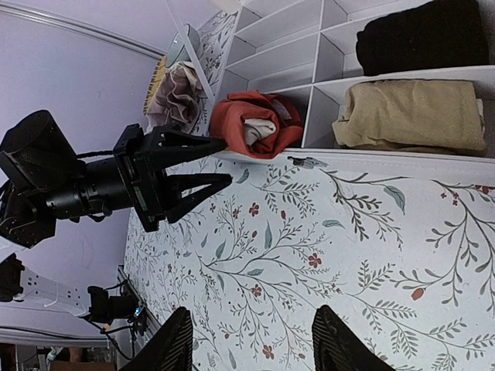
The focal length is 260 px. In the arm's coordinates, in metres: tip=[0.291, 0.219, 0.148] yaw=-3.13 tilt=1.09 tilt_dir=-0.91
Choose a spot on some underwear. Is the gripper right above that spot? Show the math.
Underwear: at (255, 124)
Spot straight below the gripper: (385, 285)
Gap right in the image ≈ -0.063 m
Gap up in the image ≈ 0.143 m
Image right, in the arm's axes = (cos(yaw), sin(yaw)) = (cos(-3.13), sin(-3.13)) = (-1.000, -0.012)
Image up, in the arm's axes = (-sin(yaw), cos(yaw)) = (0.012, -1.000)
Move = gap right × image right + gap up × image up = -0.063 × (-1.000, -0.012) + 0.143 × (0.012, -1.000) = (0.065, -0.142) m
New position = tip + move = (0.291, 0.219) + (0.065, -0.142) = (0.356, 0.077) m
Distance to move = √(0.065² + (-0.142)²) = 0.156 m
Lined up (within 0.02 m)? 0.156 ≥ 0.02, so no
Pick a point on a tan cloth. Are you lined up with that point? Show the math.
Tan cloth: at (410, 116)
Spot straight below the gripper: (385, 285)
Gap right in the image ≈ 0.055 m
Gap up in the image ≈ 0.101 m
Image right, in the arm's axes = (cos(yaw), sin(yaw)) = (cos(-3.13), sin(-3.13)) = (-1.000, -0.012)
Image up, in the arm's axes = (-sin(yaw), cos(yaw)) = (0.012, -1.000)
Move = gap right × image right + gap up × image up = 0.055 × (-1.000, -0.012) + 0.101 × (0.012, -1.000) = (-0.054, -0.102) m
New position = tip + move = (0.291, 0.219) + (-0.054, -0.102) = (0.237, 0.117) m
Distance to move = √((-0.054)² + (-0.102)²) = 0.115 m
Lined up (within 0.02 m)? 0.115 ≥ 0.02, so no
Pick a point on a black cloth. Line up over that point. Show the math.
Black cloth: at (421, 35)
Spot straight below the gripper: (385, 285)
Gap right in the image ≈ 0.087 m
Gap up in the image ≈ 0.148 m
Image right, in the arm's axes = (cos(yaw), sin(yaw)) = (cos(-3.13), sin(-3.13)) = (-1.000, -0.012)
Image up, in the arm's axes = (-sin(yaw), cos(yaw)) = (0.012, -1.000)
Move = gap right × image right + gap up × image up = 0.087 × (-1.000, -0.012) + 0.148 × (0.012, -1.000) = (-0.085, -0.149) m
New position = tip + move = (0.291, 0.219) + (-0.085, -0.149) = (0.206, 0.070) m
Distance to move = √((-0.085)² + (-0.149)²) = 0.172 m
Lined up already (within 0.02 m)? 0.172 ≥ 0.02, so no
